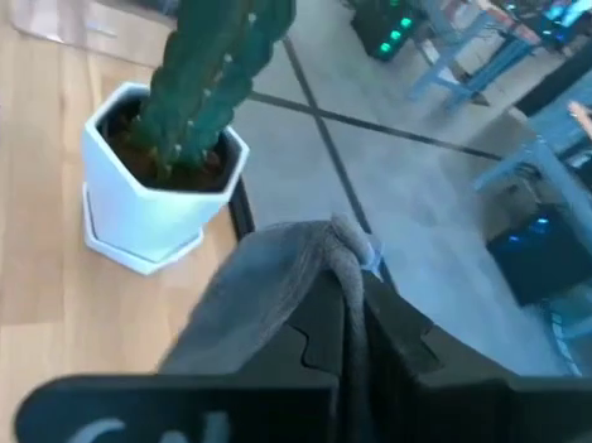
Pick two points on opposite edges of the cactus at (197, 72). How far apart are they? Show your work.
Actual size ≈ 6.3 cm
Edge pixels: (165, 53), (243, 100)
Apparent size = √((243 - 165)² + (100 - 53)²) = 91 px
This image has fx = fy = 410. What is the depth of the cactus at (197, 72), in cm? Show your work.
Depth = focal length · actual size / apparent size = 410 · 6.3 / 91 = 28.4 cm
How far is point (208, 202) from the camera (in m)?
0.34
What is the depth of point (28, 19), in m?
0.52
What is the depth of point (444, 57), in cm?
295.8
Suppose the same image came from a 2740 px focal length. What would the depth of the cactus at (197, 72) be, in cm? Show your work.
Depth = focal length · actual size / apparent size = 2740 · 6.3 / 91 = 189.7 cm
